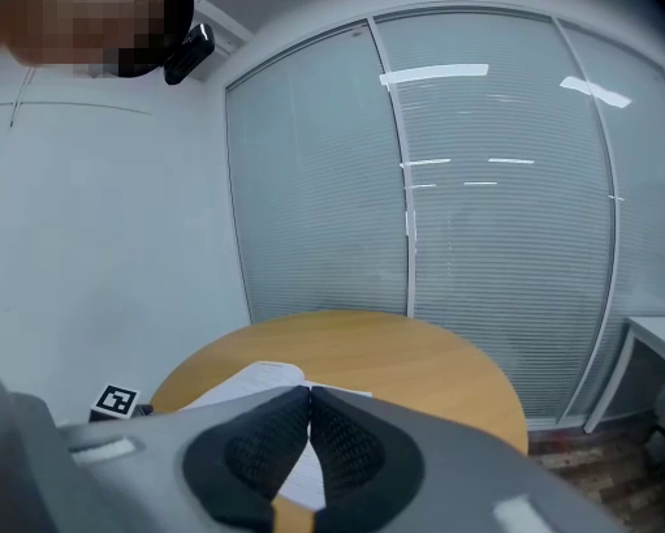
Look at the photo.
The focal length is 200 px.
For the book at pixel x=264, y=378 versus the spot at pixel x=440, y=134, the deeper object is the spot at pixel x=440, y=134.
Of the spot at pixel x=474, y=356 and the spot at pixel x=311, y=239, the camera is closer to the spot at pixel x=474, y=356.
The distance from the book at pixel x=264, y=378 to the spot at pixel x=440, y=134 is one hundred thirteen centimetres.
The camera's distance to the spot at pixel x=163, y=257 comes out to ninety-eight centimetres.
